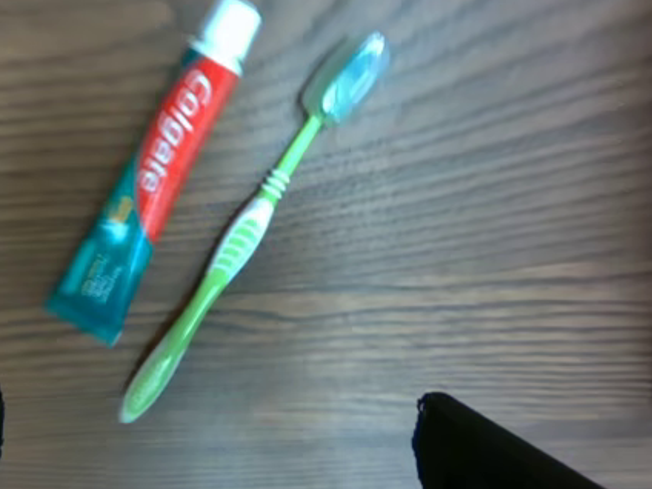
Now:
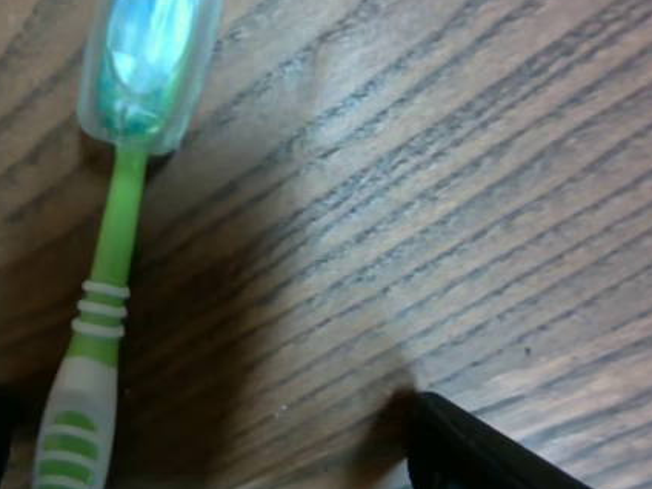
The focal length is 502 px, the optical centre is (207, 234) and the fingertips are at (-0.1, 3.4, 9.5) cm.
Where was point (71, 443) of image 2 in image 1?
[247, 233]
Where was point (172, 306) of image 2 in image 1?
[303, 193]
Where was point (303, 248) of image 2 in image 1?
[369, 189]
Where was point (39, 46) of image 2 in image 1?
[289, 57]
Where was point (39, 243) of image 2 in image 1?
[254, 144]
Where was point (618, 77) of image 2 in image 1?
[531, 165]
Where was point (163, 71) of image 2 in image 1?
[352, 99]
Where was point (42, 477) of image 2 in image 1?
[227, 244]
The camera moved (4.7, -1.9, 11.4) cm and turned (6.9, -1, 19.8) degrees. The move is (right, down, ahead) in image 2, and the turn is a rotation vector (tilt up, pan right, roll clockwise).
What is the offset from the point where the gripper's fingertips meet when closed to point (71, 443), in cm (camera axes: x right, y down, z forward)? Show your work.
In image 1: (247, 233)
Lens distortion: small
Corrected for the turn = (247, 233) rotated by (-6.9, 1, -19.8) degrees = (264, 277)
Parallax in x = 264 - 71 = 193 px
Pixels from centre = 264 - 207 = 57 px
Depth = (focal length * move right - pixels from centre * move ahead) / parallax = (502 * 4.7 - 57 * 11.4) / 193 = (2359.4 - 649.8) / 193 = 1709.6 / 193 = 8.9 cm
Right of the camera = (x - centre x) * depth / focal length = (71 - 207) * 8.9 / 502 = -2.4 cm
Down from the camera = (y - centre y) * depth / focal length = (443 - 234) * 8.9 / 502 = 3.7 cm
From the fingertips = (right, down, depth) - fingertips = (-2.4, 3.7, 8.9) - (-0.1, 3.4, 9.5) = (-2.3, 0.3, -0.6) cm
Between the fingers? maybe
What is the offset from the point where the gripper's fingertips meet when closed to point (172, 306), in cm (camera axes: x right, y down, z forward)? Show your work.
In image 1: (303, 193)
Lens distortion: small
Corrected for the turn = (303, 193) rotated by (-6.9, 1, -19.8) degrees = (302, 221)
Parallax in x = 302 - 172 = 130 px
Pixels from centre = 302 - 207 = 95 px
Depth = (focal length * move right - pixels from centre * move ahead) / parallax = (502 * 4.7 - 95 * 11.4) / 130 = (2359.4 - 1083) / 130 = 1276.4 / 130 = 9.8 cm
Right of the camera = (x - centre x) * depth / focal length = (172 - 207) * 9.8 / 502 = -0.7 cm
Down from the camera = (y - centre y) * depth / focal length = (306 - 234) * 9.8 / 502 = 1.4 cm
From the fingertips = (right, down, depth) - fingertips = (-0.7, 1.4, 9.8) - (-0.1, 3.4, 9.5) = (-0.6, -2.0, 0.3) cm
Between the fingers? maybe
